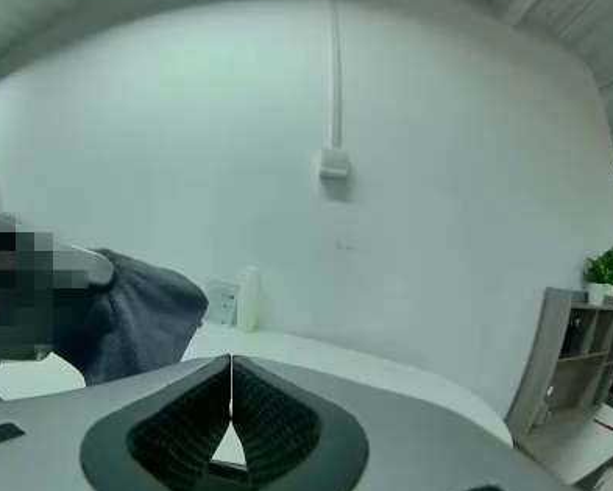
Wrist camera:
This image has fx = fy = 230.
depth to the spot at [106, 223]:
73.3 cm.
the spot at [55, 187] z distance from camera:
70.9 cm.
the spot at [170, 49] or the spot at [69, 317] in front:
The spot at [69, 317].
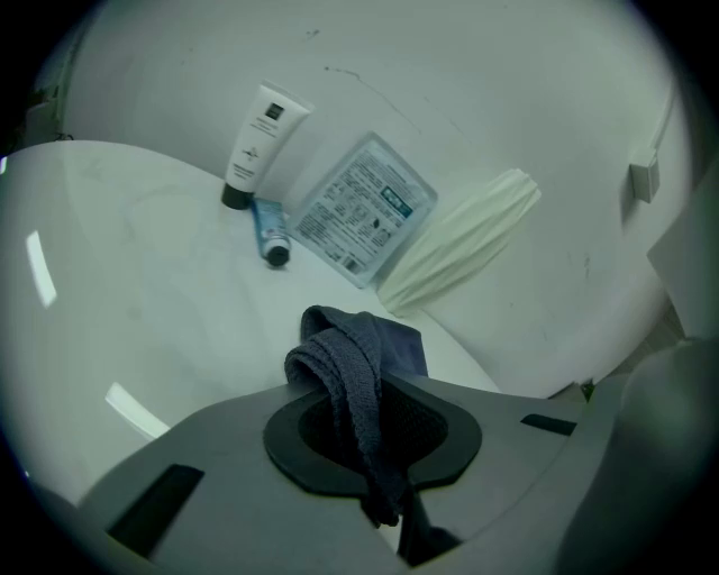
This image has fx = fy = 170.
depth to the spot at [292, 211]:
18.6 cm.
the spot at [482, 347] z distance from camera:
32.1 cm.
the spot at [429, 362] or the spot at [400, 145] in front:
The spot at [400, 145].
